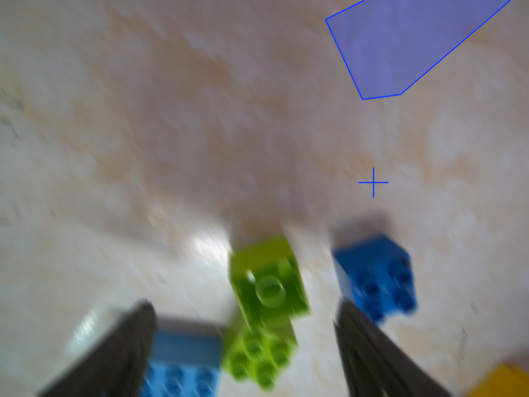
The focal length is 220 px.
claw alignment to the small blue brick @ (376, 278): right 67 millimeters and up 1 millimeter
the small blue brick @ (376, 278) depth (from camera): 111 millimeters
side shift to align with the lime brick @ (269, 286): right 14 millimeters
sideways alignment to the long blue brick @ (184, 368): left 31 millimeters
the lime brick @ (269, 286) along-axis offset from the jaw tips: 17 millimeters
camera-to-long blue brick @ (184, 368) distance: 119 millimeters
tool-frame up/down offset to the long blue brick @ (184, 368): down 46 millimeters
